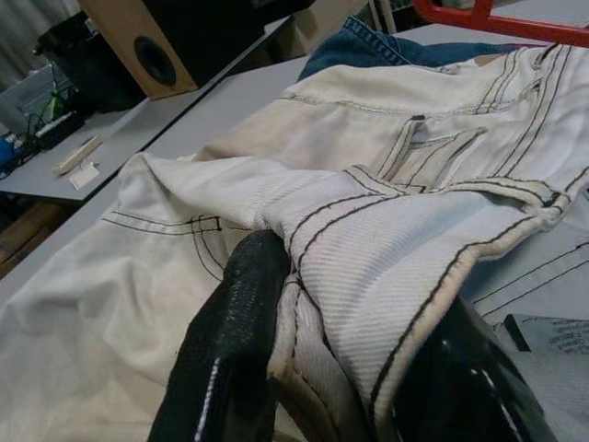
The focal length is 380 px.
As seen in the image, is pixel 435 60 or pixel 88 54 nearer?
pixel 435 60

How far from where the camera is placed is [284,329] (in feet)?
0.199

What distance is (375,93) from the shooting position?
26.7cm

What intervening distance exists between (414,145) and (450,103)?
41 mm

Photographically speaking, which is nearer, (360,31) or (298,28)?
(360,31)

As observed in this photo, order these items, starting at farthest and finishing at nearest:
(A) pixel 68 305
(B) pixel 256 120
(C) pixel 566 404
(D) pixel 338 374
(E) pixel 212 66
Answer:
(E) pixel 212 66
(B) pixel 256 120
(A) pixel 68 305
(C) pixel 566 404
(D) pixel 338 374

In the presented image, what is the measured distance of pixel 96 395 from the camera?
0.180 meters

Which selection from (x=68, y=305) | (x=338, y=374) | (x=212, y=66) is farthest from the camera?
(x=212, y=66)

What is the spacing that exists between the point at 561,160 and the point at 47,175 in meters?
0.987

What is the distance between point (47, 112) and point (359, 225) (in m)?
1.437

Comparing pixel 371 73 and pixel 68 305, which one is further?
pixel 371 73

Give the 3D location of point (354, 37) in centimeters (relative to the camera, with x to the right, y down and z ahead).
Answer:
(4.5, -14.5, 29.8)

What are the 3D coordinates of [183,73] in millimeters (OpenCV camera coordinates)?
(-245, -315, 805)

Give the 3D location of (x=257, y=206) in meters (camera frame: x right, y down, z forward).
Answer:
(-0.011, -0.004, 0.106)

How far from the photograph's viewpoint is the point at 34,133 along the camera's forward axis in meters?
1.174

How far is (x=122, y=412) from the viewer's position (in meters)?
0.169

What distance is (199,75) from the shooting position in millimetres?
808

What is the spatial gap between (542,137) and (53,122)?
130.2 cm

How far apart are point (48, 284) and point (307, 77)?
0.232 m

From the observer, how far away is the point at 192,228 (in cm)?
18.2

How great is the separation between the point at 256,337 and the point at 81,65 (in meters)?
1.148

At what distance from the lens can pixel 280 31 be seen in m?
0.942

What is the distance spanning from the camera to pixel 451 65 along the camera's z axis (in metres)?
0.268
